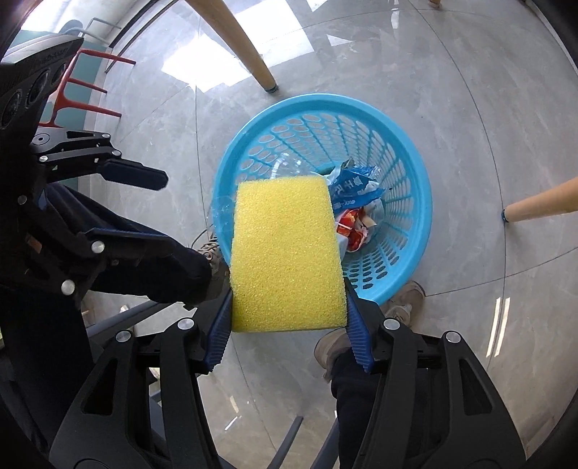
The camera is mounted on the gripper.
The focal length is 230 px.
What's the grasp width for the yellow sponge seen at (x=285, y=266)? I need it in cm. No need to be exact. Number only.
5
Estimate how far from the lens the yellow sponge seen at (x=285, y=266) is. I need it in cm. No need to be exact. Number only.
10
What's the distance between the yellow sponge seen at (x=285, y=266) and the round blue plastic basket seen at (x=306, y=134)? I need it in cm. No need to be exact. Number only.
25
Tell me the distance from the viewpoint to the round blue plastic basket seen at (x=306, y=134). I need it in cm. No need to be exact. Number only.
30
